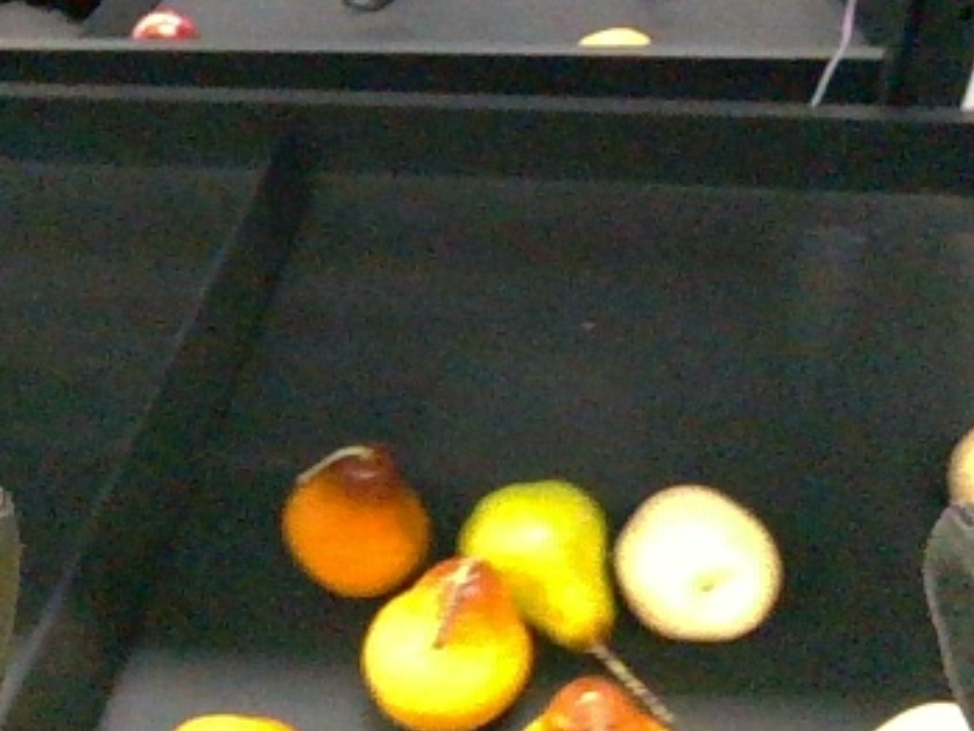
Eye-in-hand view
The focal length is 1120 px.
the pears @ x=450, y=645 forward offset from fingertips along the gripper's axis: 28.1 centimetres
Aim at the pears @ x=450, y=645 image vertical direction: Down
